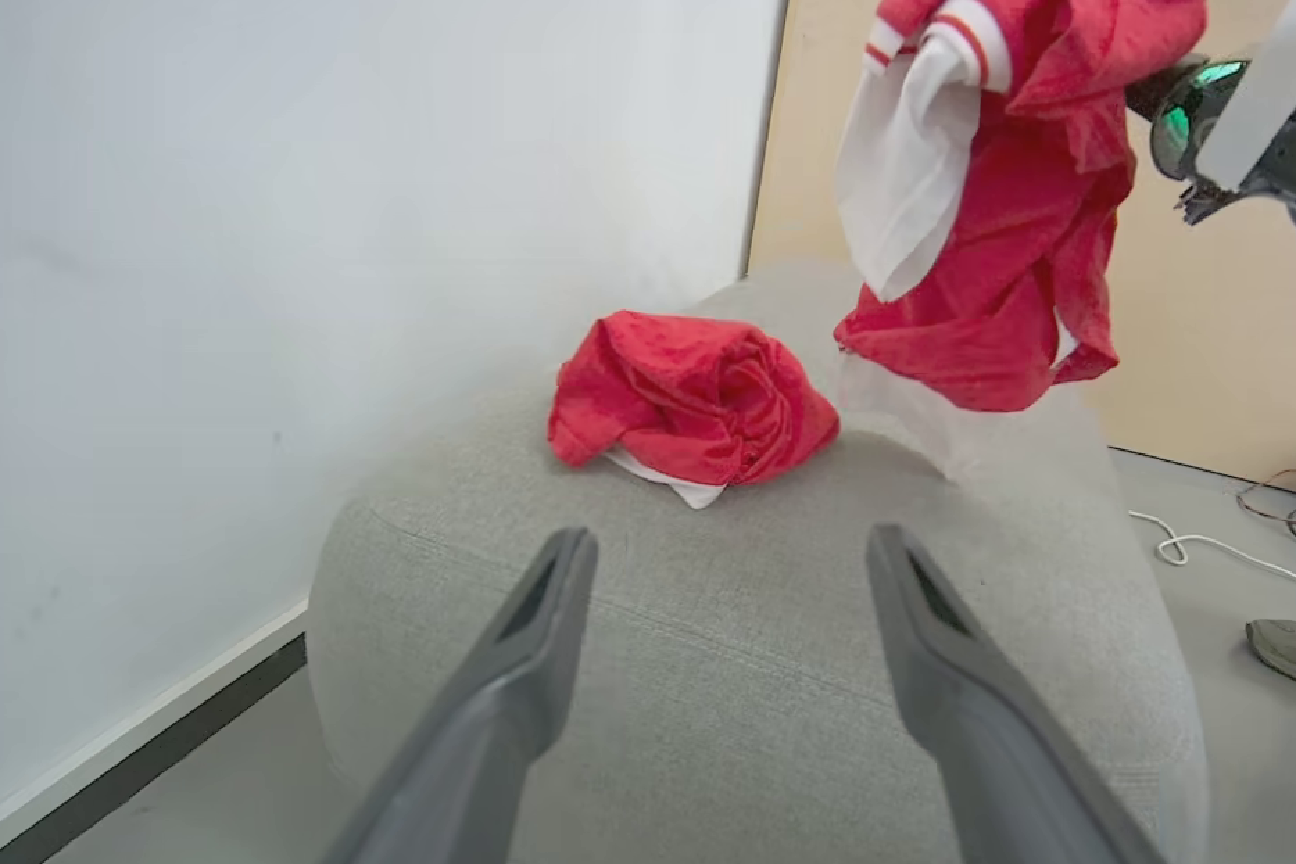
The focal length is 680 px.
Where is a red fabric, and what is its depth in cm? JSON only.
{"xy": [687, 389], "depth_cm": 41.6}
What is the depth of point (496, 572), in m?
0.393
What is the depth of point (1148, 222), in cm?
135.1
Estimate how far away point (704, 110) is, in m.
1.200
